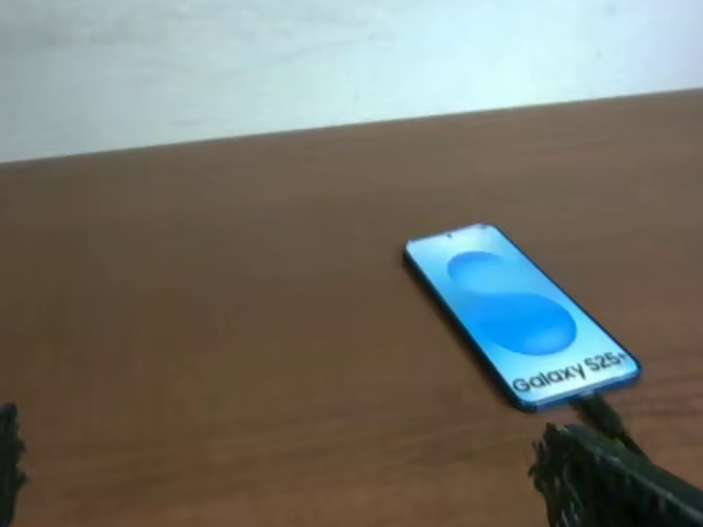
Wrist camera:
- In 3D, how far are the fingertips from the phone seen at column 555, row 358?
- 270 mm
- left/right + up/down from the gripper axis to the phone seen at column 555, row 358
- 150 mm to the right; 123 mm down
